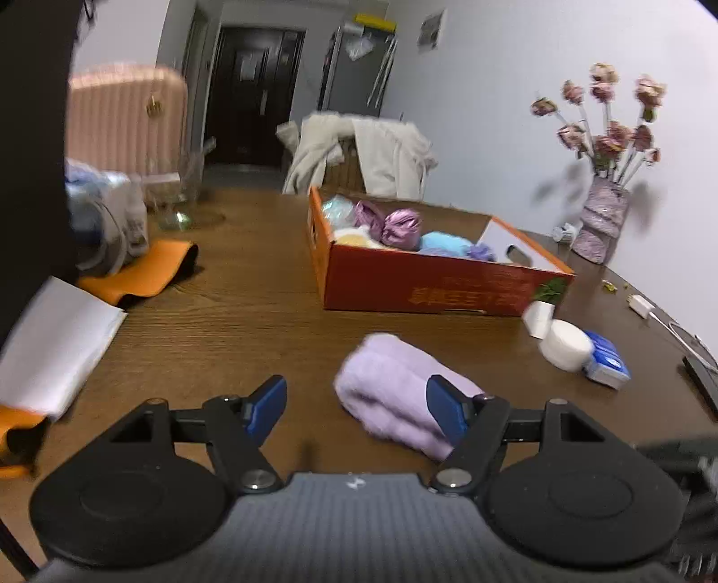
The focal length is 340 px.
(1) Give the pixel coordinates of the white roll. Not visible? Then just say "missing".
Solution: column 568, row 345
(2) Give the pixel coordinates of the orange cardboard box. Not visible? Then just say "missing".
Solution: column 422, row 283
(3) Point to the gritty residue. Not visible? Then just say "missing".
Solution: missing
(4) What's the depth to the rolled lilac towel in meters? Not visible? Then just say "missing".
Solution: ~0.21 m
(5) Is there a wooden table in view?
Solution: yes
